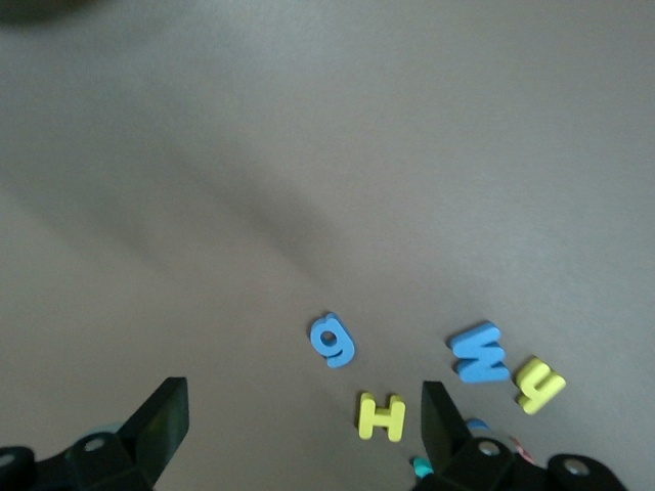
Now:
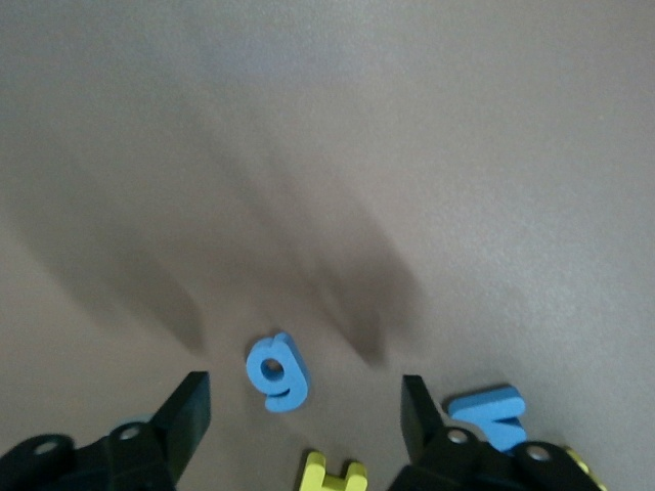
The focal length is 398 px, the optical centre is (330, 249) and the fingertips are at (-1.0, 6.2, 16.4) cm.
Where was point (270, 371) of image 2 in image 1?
[327, 340]
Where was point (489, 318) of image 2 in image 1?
[466, 278]
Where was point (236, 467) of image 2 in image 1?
[313, 413]
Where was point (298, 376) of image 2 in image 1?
[347, 340]
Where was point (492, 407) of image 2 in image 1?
[478, 337]
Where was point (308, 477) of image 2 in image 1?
[364, 410]
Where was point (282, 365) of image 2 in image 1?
[335, 334]
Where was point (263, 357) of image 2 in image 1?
[321, 331]
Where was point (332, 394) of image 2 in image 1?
[371, 348]
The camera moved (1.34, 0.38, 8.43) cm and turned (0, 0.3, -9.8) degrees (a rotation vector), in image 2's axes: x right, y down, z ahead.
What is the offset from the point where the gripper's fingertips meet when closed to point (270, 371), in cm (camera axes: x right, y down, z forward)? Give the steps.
Same point in image 1: (327, 340)
Lens distortion: small
Corrected for the turn = (327, 340) rotated by (0, -0.3, 9.8) degrees = (309, 338)
Shift in x = 309 - 270 = 39 px
Pixels from centre = 309 - 330 = -21 px
Depth = (focal length × move right - pixels from centre × move ahead) / shift = (398 × 1.34 - (-21) × 8.43) / 39 = (533.32 - (-177.03)) / 39 = 710.35 / 39 = 18.2 cm
Right of the camera = (x - centre x) × depth / focal length = (270 - 330) × 18.2 / 398 = -2.7 cm
Down from the camera = (y - centre y) × depth / focal length = (371 - 249) × 18.2 / 398 = 5.6 cm
From the fingertips = (right, down, depth) - fingertips = (-2.7, 5.6, 18.2) - (-1.0, 6.2, 16.4) = (-1.7, -0.6, 1.8) cm
Between the fingers? no
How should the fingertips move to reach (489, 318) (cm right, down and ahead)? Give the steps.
Same point in image 1: (466, 278)
Lens distortion: small
Corrected for the turn = (466, 278) rotated by (0, -0.3, 9.8) degrees = (457, 300)
Shift in x = 457 - 489 = -32 px
Pixels from centre = 457 - 330 = 127 px
Depth = (focal length × move right - pixels from centre × move ahead) / shift = (398 × 1.34 - 127 × 8.43) / (-32) = (533.32 - 1070.61) / (-32) = -537.29 / (-32) = 16.8 cm
Right of the camera = (x - centre x) × depth / focal length = (489 - 330) × 16.8 / 398 = 6.7 cm
Down from the camera = (y - centre y) × depth / focal length = (318 - 249) × 16.8 / 398 = 2.9 cm
From the fingertips = (right, down, depth) - fingertips = (6.7, 2.9, 16.8) - (-1.0, 6.2, 16.4) = (7.7, -3.3, 0.4) cm
Between the fingers? no
